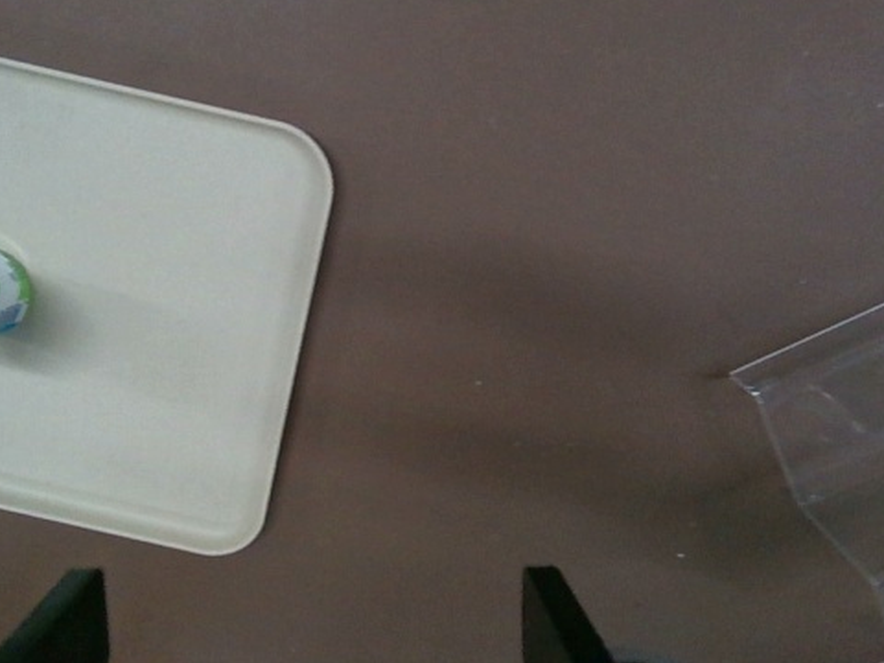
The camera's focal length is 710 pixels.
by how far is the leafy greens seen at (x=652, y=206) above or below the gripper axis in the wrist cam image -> I can't tell, because I don't see any leafy greens.
Where in the image can you see any tray? -> (x=168, y=256)
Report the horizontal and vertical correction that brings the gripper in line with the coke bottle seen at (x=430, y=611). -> I can't find the coke bottle in this picture.
